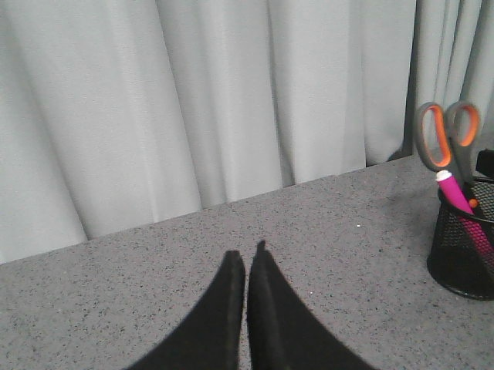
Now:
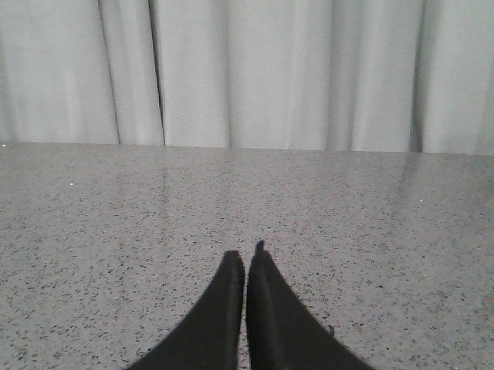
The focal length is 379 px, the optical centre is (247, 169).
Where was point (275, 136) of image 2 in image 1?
[138, 208]
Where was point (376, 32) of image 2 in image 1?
[227, 83]
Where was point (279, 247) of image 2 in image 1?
out of view
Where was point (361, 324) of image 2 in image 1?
out of view
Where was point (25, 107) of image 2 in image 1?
out of view
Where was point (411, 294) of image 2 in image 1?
out of view
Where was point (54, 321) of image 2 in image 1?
out of view
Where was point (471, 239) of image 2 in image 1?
[370, 359]
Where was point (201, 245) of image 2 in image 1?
out of view
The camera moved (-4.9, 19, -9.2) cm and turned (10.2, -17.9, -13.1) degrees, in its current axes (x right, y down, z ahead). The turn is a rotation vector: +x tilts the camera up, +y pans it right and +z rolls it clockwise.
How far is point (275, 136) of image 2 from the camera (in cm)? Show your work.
Match in image 1: (138, 208)
Lens distortion: small
Without the rotation = (138, 208) rotated by (-10.2, 17.9, 13.1) degrees = (244, 263)
Disparity in y = 263 - 136 = 127 px
Pixels from centre = 263 - 169 = 94 px
Depth = (focal length * move down - pixels from centre * move ahead) / disparity = (379 * 19 - 94 * (-9.2)) / 127 = (7201 - (-864.8)) / 127 = 8065.8 / 127 = 63.5 cm
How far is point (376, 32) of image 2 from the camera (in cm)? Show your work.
Match in image 1: (227, 83)
Lens distortion: small
Without the rotation = (227, 83) rotated by (-10.2, 17.9, 13.1) degrees = (359, 161)
Disparity in y = 161 - 32 = 129 px
Pixels from centre = 161 - 169 = -8 px
Depth = (focal length * move down - pixels from centre * move ahead) / disparity = (379 * 19 - (-8) * (-9.2)) / 129 = (7201 - 73.6) / 129 = 7127.4 / 129 = 55.3 cm
